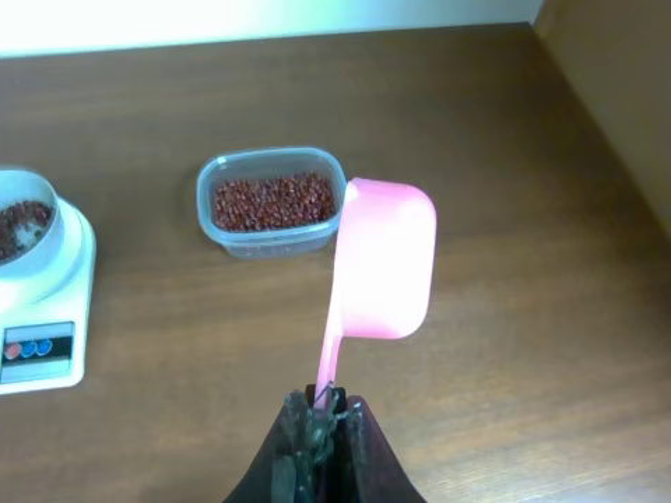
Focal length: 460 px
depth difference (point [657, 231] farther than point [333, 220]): 11.8cm
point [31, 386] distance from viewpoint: 43.2cm
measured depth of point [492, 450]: 44.5cm
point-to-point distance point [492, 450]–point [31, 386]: 45.2cm
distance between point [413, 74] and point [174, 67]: 37.1cm
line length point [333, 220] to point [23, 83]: 52.6cm
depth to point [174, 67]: 68.8cm
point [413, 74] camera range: 71.8cm
